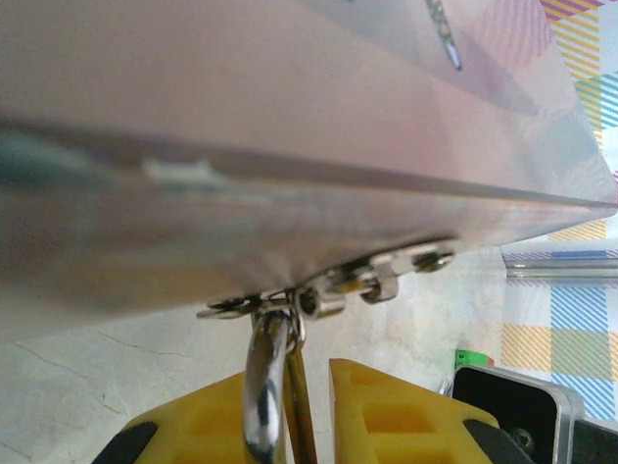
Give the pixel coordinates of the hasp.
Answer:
(334, 289)

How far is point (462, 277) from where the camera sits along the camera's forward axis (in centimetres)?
53.0

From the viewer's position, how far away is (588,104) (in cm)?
50.1

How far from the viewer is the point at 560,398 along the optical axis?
138mm

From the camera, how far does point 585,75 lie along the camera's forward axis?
0.47 metres

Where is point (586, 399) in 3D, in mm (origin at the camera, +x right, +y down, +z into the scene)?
(475, 287, 658)

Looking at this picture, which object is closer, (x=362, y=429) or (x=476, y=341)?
(x=362, y=429)

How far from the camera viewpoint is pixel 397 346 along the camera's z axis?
1.136 ft

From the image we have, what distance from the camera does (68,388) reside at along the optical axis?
130 mm

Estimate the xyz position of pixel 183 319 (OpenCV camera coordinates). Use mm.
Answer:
(-55, 39, 169)

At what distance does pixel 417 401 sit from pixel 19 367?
0.12m

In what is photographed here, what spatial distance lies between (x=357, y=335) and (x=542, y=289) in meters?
0.67

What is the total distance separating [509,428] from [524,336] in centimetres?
72.3

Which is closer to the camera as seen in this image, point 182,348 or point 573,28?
point 182,348

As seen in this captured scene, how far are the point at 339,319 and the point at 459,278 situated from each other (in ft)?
1.00

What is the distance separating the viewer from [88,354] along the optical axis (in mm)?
136

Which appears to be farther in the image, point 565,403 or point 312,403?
point 312,403

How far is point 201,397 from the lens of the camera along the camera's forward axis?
0.231 ft
